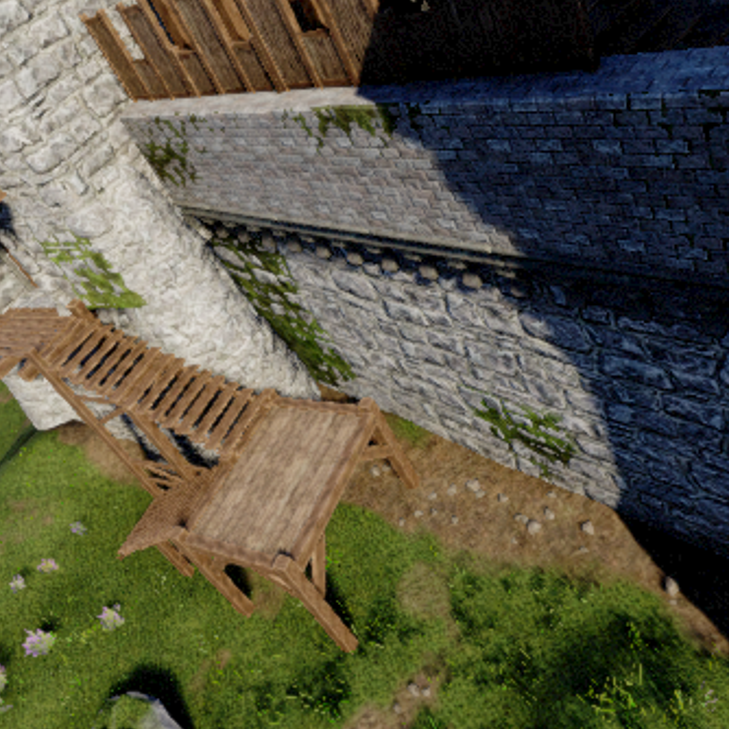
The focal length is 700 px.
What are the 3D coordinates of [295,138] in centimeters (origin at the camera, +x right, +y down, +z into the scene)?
(-120, -398, 1171)

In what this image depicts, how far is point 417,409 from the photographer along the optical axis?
1815 centimetres

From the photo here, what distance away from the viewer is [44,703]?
717 inches

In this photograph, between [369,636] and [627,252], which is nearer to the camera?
[627,252]

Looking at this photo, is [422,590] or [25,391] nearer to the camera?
[422,590]

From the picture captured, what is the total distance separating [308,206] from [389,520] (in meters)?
8.17

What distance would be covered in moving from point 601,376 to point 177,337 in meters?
10.2

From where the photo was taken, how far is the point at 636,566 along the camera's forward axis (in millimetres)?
14765

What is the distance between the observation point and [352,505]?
18188 millimetres

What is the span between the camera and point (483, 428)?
16568 millimetres

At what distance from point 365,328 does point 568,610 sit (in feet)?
23.5

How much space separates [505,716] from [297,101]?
11.8 metres

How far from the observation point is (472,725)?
14.2 metres

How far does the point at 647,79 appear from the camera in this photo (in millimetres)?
7287

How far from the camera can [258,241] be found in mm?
16915

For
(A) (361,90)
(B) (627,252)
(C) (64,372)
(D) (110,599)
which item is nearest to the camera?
(B) (627,252)

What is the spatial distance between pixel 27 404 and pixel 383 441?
1427 centimetres

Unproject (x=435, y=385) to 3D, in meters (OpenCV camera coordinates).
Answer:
(1.64, 0.37, 16.49)

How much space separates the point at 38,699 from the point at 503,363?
46.6 ft

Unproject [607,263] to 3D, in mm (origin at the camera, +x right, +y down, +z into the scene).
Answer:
(3238, -1402, 9298)

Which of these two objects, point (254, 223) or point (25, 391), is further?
point (25, 391)

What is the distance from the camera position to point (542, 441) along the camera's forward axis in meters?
15.2

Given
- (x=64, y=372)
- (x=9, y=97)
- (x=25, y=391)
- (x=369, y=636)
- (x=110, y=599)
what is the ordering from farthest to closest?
1. (x=25, y=391)
2. (x=110, y=599)
3. (x=64, y=372)
4. (x=369, y=636)
5. (x=9, y=97)
